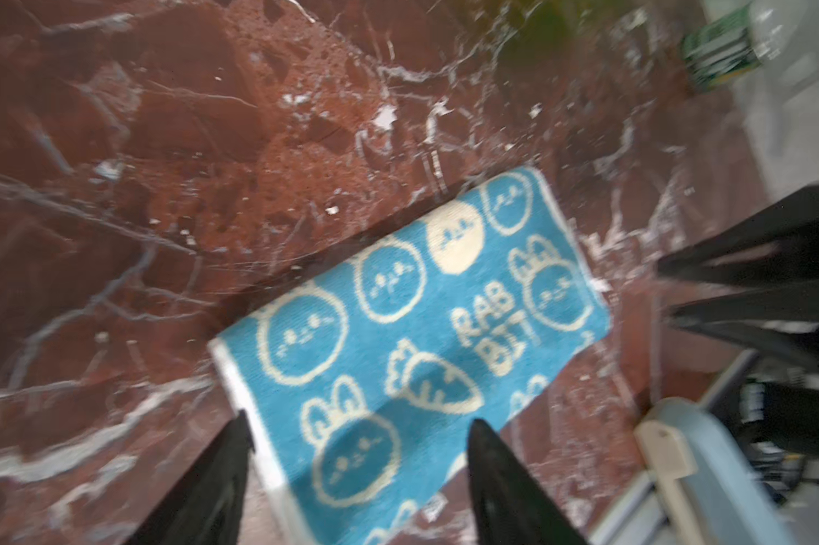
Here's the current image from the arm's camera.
**Question:** Should the hand be moved left or right to match up with the cloth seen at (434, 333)?
**Answer:** right

**Question:** How far does the TCP still need to travel forward to reach the level of the cloth (cm)? Round it. Just the number.
**Answer:** 13

